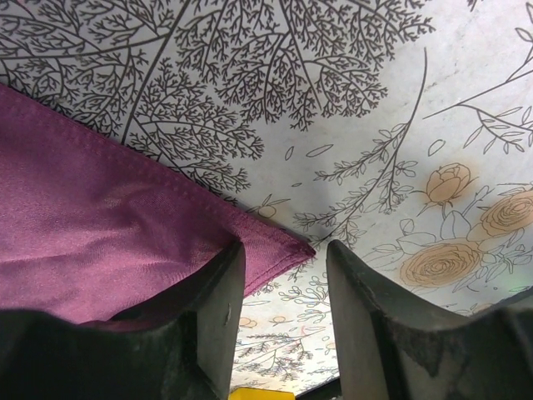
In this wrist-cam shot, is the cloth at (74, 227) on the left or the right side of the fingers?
left
